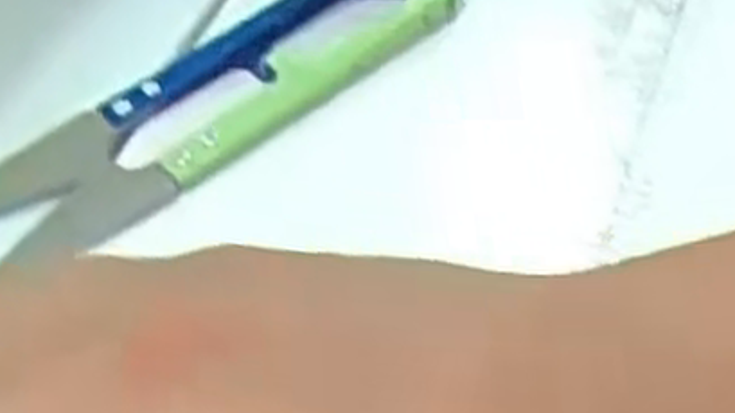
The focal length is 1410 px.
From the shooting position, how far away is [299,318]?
17.2 cm

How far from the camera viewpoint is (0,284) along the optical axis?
0.190 metres

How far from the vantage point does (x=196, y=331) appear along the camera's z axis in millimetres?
174

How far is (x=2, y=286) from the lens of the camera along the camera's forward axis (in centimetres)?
19.0

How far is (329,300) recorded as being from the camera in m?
0.175

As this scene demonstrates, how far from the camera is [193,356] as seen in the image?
171 millimetres

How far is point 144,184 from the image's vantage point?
0.262m

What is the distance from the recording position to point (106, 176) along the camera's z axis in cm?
26.2
